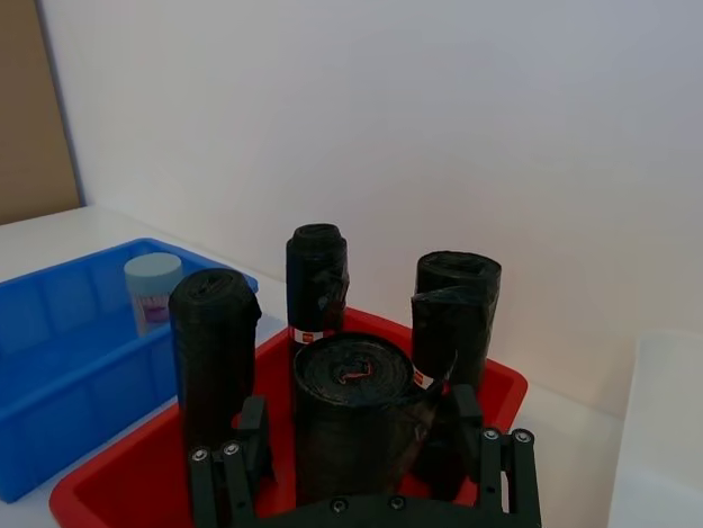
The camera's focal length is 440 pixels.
Which sits closer to the camera, the surface at (521, 287) or the surface at (37, 117), in this frame?
A. the surface at (521, 287) B. the surface at (37, 117)
Answer: A.
Determine the distance from the surface at (521, 287) to the surface at (99, 23).
A. 34.7 centimeters B. 63.9 centimeters
Answer: B.
The surface at (118, 134) and the surface at (627, 207): which of them is farther from the lens?
A. the surface at (627, 207) B. the surface at (118, 134)
Answer: B.
Does the surface at (99, 23) appear deeper in the image than the surface at (673, 402)?
A. No B. Yes
Answer: B.
What's the camera's distance to the surface at (20, 384)?
A. 37.5 centimeters B. 17.3 centimeters C. 81.4 centimeters D. 8.0 centimeters
Answer: A.
need distance the surface at (37, 117) to the surface at (20, 384)
A. 102.2 centimeters B. 25.8 centimeters C. 51.3 centimeters
Answer: C.
Find the distance between the surface at (627, 207) and the surface at (118, 134).
A. 205.1 centimeters B. 117.2 centimeters C. 66.9 centimeters
Answer: C.
